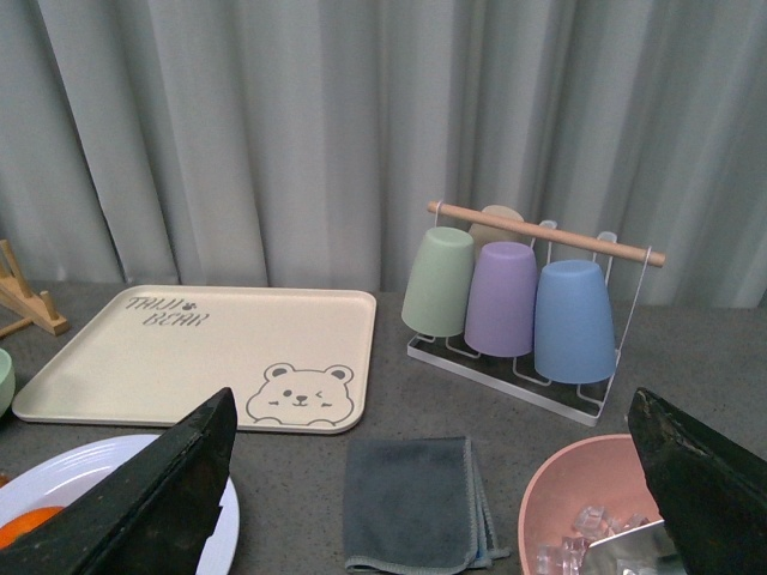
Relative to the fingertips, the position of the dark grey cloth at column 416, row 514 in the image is lower.
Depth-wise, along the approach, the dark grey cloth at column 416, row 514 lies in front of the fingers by 178 millimetres.
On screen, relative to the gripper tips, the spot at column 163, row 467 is lower.
